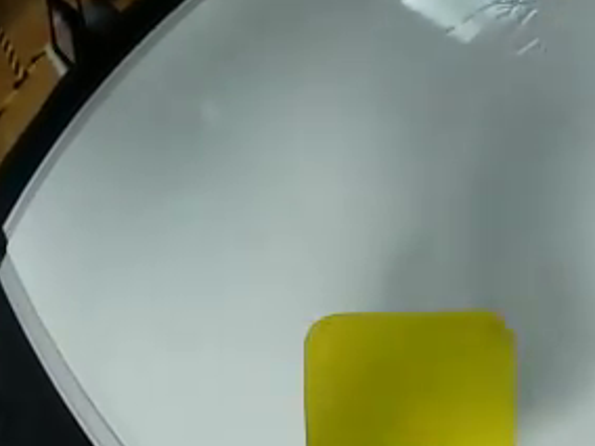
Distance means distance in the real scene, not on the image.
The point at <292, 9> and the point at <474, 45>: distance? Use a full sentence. A string stretched from the point at <292, 9> to the point at <474, 45> would measure 4.1 inches.
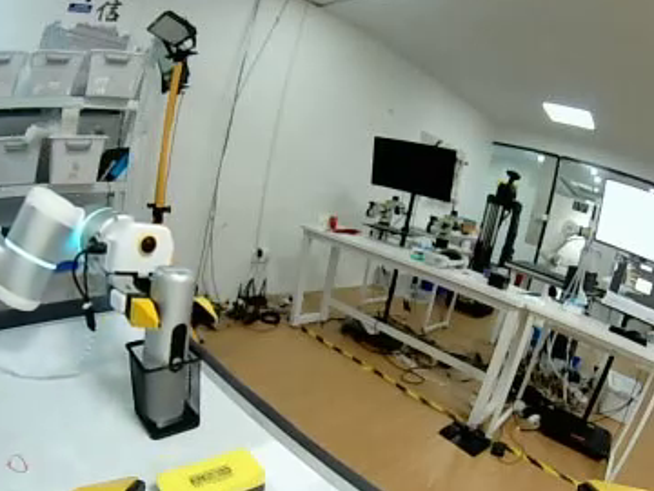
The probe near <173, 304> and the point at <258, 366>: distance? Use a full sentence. A string stretched from the probe near <173, 304> to the point at <258, 366> would measure 74.5 inches.
